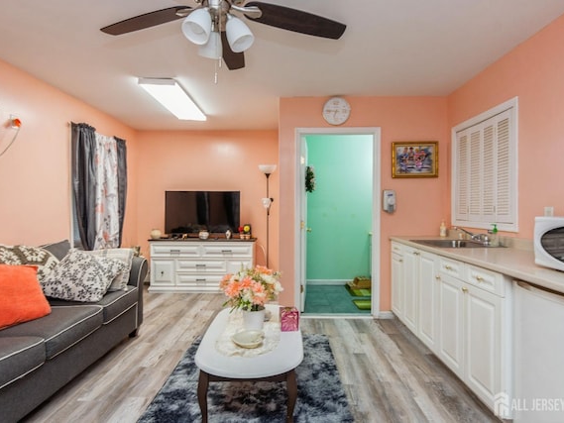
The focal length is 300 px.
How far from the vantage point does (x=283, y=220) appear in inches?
134

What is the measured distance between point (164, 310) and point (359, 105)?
133 inches

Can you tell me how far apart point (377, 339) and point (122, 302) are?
2.35 m

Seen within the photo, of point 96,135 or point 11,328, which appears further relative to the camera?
point 96,135

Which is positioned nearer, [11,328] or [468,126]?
[11,328]

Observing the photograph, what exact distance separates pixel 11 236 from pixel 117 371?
1580 millimetres

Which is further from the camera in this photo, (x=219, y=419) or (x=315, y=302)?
(x=315, y=302)

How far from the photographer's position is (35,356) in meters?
1.65

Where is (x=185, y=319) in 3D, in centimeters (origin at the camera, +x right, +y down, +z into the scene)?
(-109, 122, 334)

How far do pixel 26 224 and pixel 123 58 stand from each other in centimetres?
179

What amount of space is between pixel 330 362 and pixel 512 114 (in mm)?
2465

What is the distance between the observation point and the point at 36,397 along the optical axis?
5.61 ft

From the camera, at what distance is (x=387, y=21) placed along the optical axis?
200 centimetres

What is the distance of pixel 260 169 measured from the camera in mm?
4534

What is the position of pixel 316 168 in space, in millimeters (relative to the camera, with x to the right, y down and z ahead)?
(573, -705, 4884)

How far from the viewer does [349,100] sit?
338 cm

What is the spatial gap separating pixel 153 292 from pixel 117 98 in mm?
2686

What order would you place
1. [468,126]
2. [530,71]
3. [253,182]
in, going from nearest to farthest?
1. [530,71]
2. [468,126]
3. [253,182]

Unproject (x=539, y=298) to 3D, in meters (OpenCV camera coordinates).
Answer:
(1.26, 0.43, 1.45)

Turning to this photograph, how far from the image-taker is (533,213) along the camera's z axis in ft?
7.21

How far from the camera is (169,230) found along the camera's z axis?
4.67 metres

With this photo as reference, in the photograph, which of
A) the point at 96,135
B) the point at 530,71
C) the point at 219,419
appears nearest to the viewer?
the point at 219,419

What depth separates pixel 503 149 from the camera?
97.8 inches
